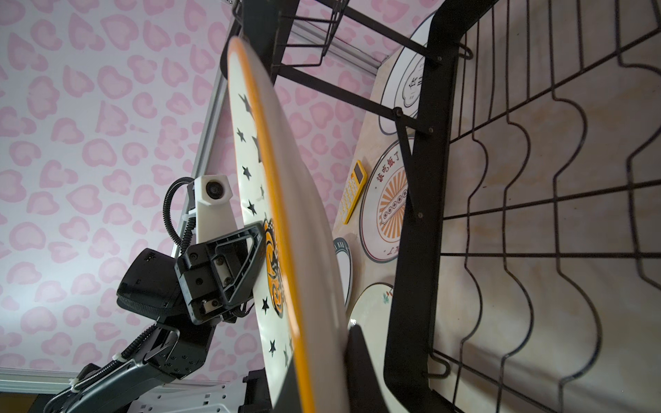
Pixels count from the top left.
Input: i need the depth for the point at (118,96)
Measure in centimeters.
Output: 58.0
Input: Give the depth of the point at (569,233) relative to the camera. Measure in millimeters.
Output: 155
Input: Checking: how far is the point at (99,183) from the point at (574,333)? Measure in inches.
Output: 34.6
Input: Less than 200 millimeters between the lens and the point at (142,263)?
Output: no
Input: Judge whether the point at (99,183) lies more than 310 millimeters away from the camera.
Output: yes
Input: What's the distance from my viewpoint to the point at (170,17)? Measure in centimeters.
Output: 58.7
